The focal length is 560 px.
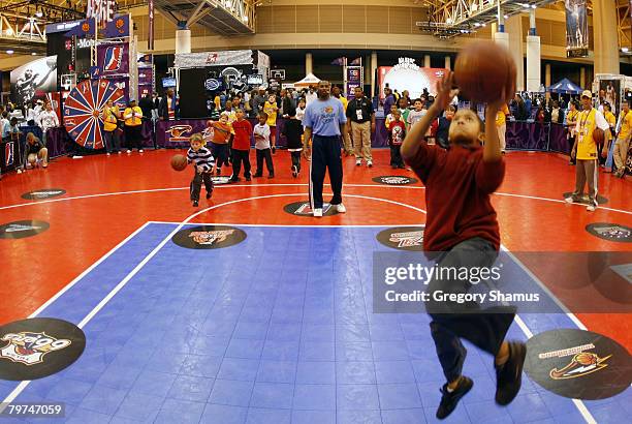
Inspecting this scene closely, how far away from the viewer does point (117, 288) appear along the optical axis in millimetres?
6055

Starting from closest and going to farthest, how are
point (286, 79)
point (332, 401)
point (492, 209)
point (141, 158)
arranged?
1. point (492, 209)
2. point (332, 401)
3. point (141, 158)
4. point (286, 79)

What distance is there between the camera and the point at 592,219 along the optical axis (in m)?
8.92

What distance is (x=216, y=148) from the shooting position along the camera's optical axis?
44.4 feet

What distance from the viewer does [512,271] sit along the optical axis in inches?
255

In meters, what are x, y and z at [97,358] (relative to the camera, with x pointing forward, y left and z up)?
(4.48, 1.75, -1.17)

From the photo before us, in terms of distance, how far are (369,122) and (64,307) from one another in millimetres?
10711

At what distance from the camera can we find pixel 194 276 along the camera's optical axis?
6.39 meters

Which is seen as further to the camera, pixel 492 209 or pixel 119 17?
pixel 119 17

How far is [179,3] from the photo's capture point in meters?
27.6

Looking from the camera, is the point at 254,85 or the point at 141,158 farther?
the point at 254,85

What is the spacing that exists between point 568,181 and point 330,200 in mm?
5822

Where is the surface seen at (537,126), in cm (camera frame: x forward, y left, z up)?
(1923, -761, 293)

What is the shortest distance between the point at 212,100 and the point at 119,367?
22934 mm

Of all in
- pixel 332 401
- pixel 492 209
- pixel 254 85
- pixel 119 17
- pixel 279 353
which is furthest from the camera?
pixel 254 85

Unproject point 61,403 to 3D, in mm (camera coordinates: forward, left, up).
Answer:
(3830, 1741, -1310)

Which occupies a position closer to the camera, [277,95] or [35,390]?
[35,390]

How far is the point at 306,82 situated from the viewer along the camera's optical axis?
102 feet

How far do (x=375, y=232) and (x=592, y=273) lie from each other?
117 inches

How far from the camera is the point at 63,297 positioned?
5793mm

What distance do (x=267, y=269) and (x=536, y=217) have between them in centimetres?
486

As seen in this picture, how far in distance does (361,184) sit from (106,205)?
533 centimetres

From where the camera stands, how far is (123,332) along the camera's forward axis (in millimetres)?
4957
